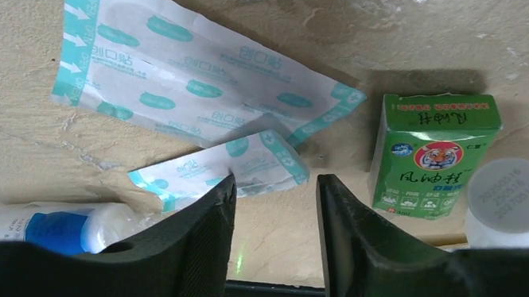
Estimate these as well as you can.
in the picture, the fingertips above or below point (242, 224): above
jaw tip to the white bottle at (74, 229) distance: 114 mm
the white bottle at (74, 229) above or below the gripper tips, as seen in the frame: below
